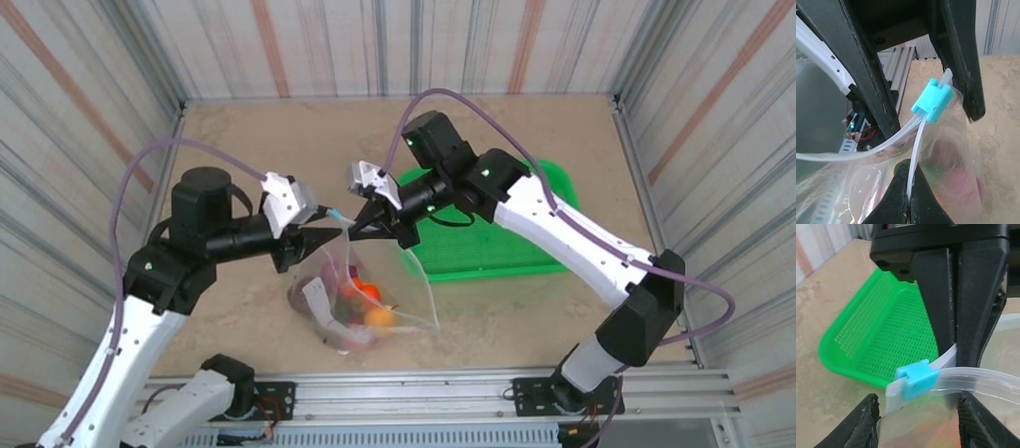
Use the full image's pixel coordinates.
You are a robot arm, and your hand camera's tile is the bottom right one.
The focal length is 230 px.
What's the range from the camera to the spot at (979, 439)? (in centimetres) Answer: 6.9 cm
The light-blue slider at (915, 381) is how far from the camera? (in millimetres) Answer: 78 mm
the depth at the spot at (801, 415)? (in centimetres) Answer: 43.2 cm
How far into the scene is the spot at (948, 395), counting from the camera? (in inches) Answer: 3.9 in
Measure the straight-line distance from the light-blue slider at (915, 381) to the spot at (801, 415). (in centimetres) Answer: 42.9 cm
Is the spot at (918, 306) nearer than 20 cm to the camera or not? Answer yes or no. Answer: no
